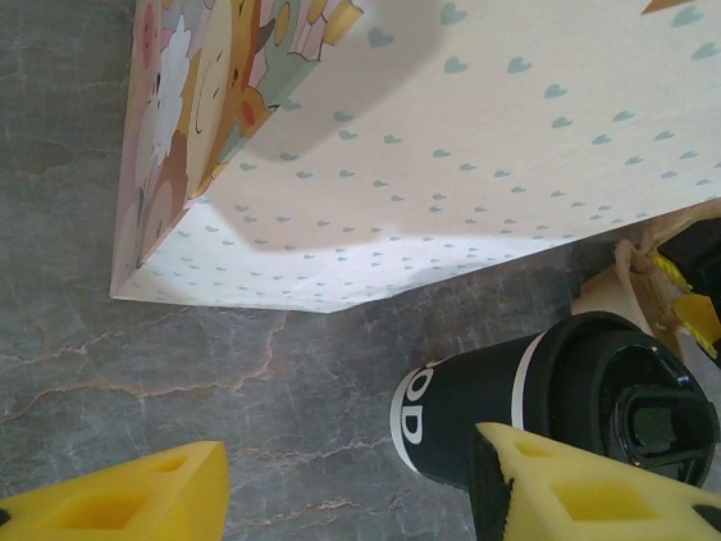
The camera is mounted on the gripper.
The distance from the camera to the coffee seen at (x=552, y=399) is eighteen centimetres.
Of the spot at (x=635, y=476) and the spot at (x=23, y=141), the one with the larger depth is the spot at (x=23, y=141).
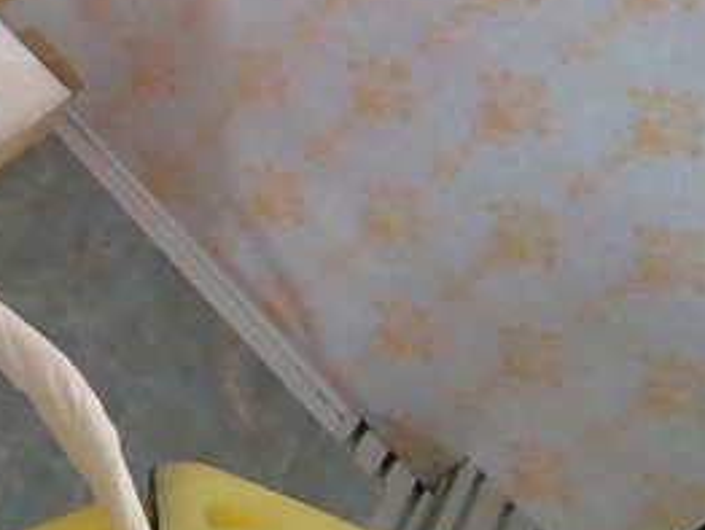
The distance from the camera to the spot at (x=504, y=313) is eighty-one centimetres.
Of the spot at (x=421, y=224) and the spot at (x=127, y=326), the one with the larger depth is the spot at (x=421, y=224).
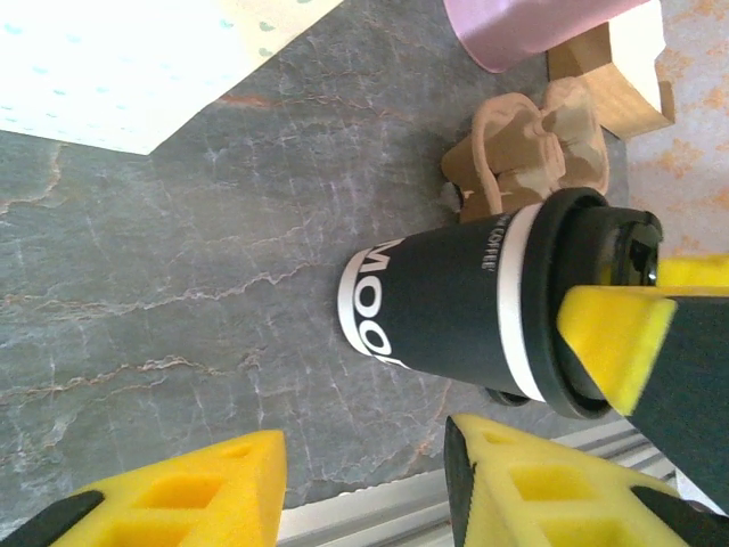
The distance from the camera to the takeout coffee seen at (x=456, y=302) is seventeen centimetres.
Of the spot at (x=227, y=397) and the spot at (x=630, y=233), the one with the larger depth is the spot at (x=227, y=397).
